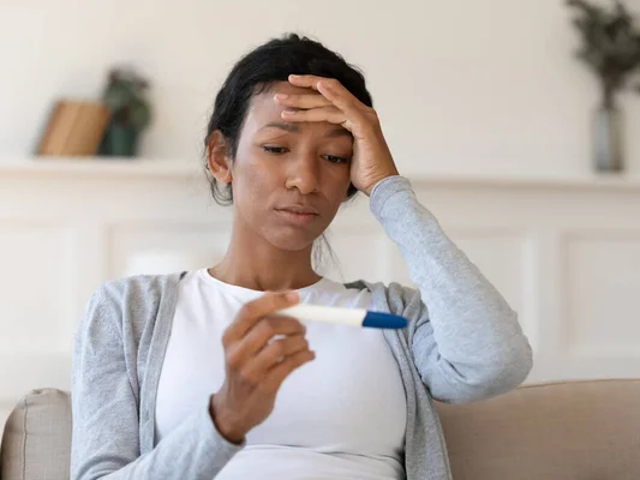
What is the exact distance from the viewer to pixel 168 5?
308 centimetres

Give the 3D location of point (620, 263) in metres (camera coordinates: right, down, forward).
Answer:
(1.02, 0.08, 3.32)

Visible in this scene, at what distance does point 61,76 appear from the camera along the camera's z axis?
3.03 m

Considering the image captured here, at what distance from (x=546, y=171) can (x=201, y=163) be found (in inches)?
45.9

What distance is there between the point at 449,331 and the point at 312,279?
323 millimetres

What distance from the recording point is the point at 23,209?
117 inches

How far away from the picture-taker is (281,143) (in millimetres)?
1385

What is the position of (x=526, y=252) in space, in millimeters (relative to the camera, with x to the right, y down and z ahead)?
(689, 42, 3244)

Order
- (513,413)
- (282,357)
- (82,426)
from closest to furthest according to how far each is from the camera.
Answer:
1. (282,357)
2. (82,426)
3. (513,413)

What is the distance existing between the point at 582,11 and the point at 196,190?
56.5 inches

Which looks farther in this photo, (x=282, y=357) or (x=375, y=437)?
(x=375, y=437)

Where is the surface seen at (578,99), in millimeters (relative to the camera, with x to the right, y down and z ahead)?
(879, -480, 3314)

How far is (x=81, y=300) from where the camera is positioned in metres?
2.99

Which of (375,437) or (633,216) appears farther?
(633,216)

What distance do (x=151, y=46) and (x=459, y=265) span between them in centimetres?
205

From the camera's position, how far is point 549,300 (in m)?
3.25

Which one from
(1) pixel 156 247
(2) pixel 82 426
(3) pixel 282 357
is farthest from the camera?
(1) pixel 156 247

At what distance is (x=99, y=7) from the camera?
3043 millimetres

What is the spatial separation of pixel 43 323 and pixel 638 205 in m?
2.00

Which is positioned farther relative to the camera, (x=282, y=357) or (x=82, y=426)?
(x=82, y=426)

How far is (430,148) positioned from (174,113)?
2.77 ft

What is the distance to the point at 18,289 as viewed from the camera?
9.81 feet

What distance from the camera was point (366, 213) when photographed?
3.11 metres
